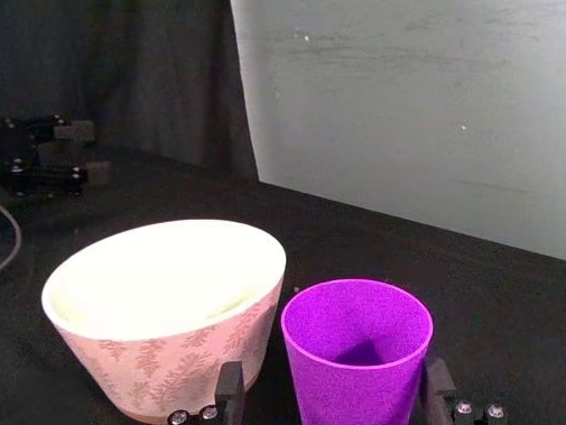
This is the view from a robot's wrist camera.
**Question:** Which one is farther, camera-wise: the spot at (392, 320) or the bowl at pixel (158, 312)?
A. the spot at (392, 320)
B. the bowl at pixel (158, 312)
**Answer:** B. the bowl at pixel (158, 312)

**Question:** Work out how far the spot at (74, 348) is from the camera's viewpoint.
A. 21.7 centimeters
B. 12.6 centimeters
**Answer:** A. 21.7 centimeters

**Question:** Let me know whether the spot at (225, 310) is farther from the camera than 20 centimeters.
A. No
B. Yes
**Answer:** B. Yes

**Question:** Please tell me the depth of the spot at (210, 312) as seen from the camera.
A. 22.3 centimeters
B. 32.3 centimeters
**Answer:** B. 32.3 centimeters

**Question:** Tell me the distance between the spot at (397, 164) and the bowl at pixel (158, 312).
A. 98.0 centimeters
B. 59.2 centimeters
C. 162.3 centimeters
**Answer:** B. 59.2 centimeters

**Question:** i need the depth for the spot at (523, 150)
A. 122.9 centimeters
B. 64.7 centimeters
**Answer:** B. 64.7 centimeters

